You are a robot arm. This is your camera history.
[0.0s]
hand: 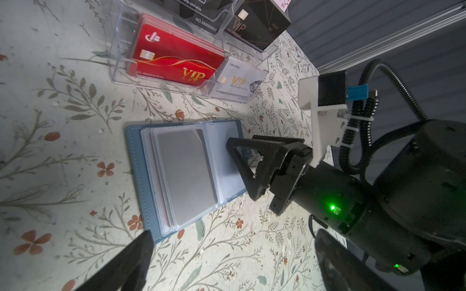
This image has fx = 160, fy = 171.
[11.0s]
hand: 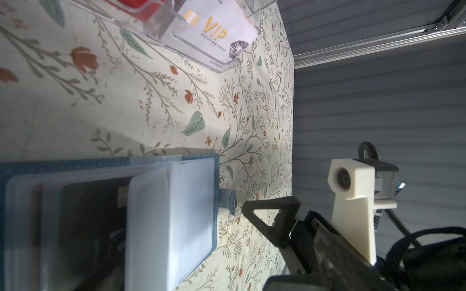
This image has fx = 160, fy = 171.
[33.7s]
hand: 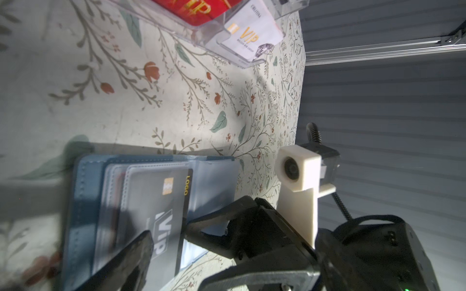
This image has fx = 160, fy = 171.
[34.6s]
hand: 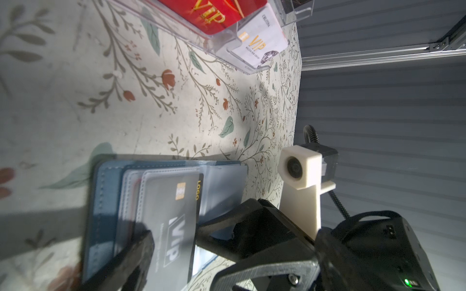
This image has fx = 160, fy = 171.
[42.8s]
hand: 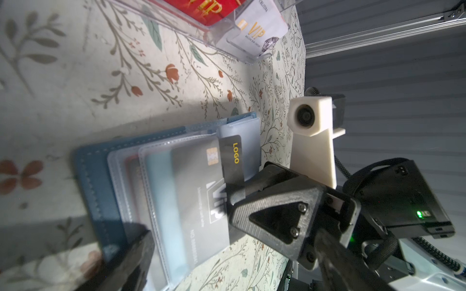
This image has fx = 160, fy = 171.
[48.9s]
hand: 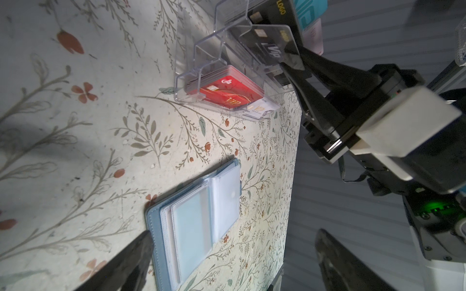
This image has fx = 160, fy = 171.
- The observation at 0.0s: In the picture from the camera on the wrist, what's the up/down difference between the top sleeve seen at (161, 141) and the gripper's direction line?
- Up by 0.020 m
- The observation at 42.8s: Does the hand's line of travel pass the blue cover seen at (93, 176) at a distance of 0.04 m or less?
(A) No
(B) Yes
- A
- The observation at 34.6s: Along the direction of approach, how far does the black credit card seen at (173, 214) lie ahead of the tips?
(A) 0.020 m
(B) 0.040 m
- A
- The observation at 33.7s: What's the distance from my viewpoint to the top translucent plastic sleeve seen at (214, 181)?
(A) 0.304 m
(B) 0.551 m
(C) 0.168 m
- C
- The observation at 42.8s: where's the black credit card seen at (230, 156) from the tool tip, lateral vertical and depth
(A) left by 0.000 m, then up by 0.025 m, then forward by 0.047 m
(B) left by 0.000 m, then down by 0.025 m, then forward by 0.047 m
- A
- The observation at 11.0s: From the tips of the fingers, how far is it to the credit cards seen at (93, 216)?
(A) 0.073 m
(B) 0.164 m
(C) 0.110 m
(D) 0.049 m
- A
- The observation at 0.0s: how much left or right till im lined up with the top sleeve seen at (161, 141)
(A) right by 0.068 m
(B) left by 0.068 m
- B
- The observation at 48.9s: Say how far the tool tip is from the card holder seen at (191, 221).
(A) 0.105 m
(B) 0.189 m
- A
